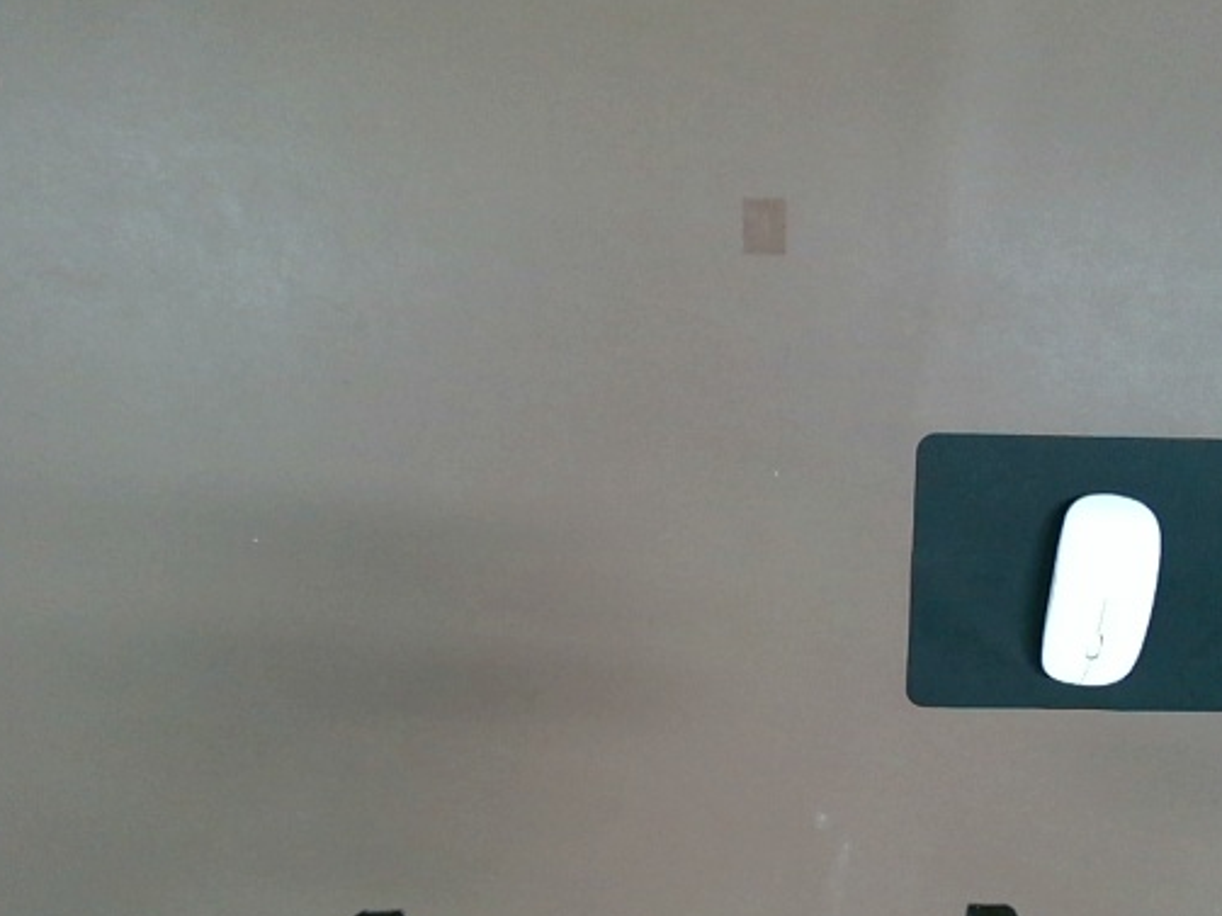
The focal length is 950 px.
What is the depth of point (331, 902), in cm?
59.6
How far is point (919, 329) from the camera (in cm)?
53.0
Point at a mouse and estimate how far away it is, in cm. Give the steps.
Location: (1109, 547)
Edges: (1087, 687), (1118, 497)
Span in pixels = sqrt((1118 - 1087)^2 + (687 - 497)^2) = 193 px
True span ≈ 11.1 cm
Depth = focal length * true span / span in pixels = 950 * 11.1 / 193 = 54.6 cm
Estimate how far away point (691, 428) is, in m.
0.541
